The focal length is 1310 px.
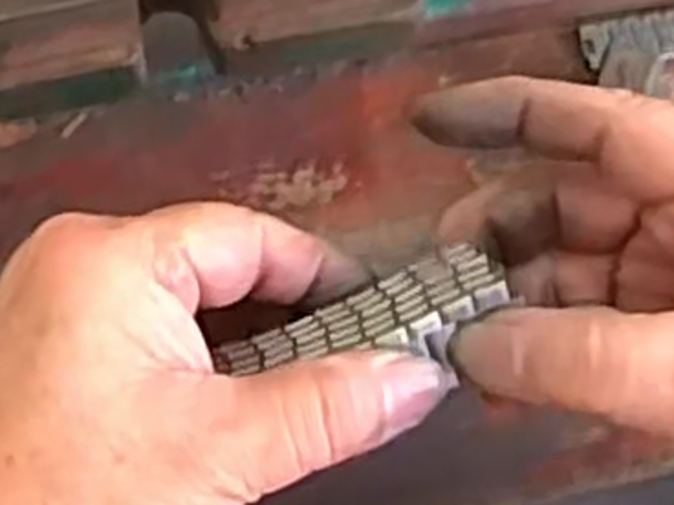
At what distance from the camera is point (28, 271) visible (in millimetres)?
248

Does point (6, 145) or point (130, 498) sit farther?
point (6, 145)

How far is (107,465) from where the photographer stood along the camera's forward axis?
0.769 feet

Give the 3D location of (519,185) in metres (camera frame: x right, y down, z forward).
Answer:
(0.041, -0.015, 0.296)

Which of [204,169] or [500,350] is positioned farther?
[204,169]

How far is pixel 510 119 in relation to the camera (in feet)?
0.922

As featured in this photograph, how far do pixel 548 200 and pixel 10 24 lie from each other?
5.37 inches

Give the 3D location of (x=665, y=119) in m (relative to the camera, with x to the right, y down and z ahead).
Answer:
(0.067, -0.027, 0.272)

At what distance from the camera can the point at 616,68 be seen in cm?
41.1

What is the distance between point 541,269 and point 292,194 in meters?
0.121

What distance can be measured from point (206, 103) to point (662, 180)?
0.189 metres

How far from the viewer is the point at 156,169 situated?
41.1cm

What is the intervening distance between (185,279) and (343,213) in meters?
0.154

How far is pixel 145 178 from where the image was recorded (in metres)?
0.409

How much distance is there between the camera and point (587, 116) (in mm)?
276

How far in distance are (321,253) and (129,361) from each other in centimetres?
5.5

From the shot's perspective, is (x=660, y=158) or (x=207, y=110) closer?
(x=660, y=158)

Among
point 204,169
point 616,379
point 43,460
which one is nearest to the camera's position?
point 43,460

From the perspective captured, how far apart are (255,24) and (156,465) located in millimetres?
138

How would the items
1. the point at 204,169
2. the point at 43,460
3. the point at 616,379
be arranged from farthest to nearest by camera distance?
the point at 204,169 > the point at 616,379 > the point at 43,460

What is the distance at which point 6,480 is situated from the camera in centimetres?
23.0

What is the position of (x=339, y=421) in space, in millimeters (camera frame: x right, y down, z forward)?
(0, 33, 254)

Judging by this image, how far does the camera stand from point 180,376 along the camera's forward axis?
0.250 meters
